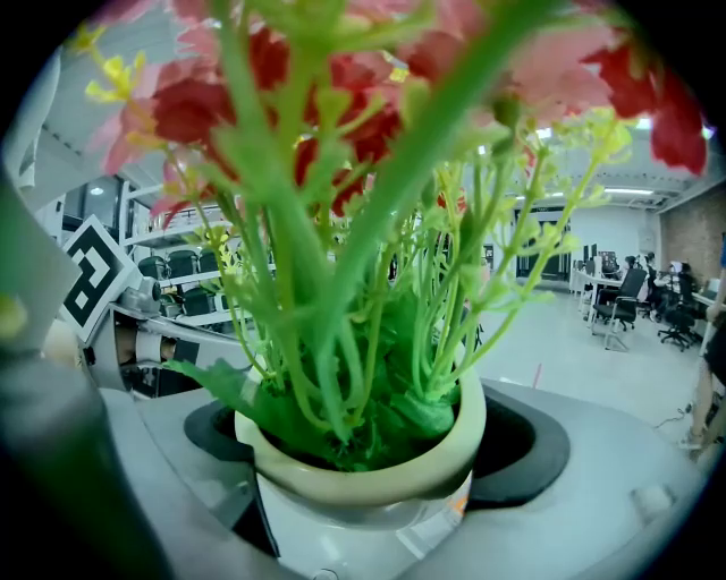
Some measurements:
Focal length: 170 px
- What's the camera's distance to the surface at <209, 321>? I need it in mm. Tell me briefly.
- The distance from the camera to the surface at <209, 321> is 1269mm.
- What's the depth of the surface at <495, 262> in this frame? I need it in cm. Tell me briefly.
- The surface at <495, 262> lies at roughly 328.8cm from the camera.
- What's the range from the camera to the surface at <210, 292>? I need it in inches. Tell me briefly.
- The camera sees the surface at <210, 292> at a depth of 50.7in.
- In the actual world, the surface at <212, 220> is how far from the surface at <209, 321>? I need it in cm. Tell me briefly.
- The distance separating the surface at <212, 220> and the surface at <209, 321> is roughly 91.2cm.
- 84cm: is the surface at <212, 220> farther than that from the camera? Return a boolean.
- true
